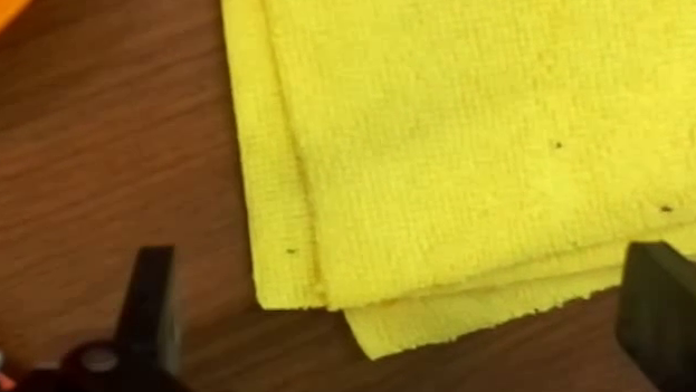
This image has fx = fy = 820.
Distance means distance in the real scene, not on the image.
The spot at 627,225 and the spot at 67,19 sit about 14 centimetres from each other.
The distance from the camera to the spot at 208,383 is 21 centimetres.
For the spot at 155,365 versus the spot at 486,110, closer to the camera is the spot at 155,365.
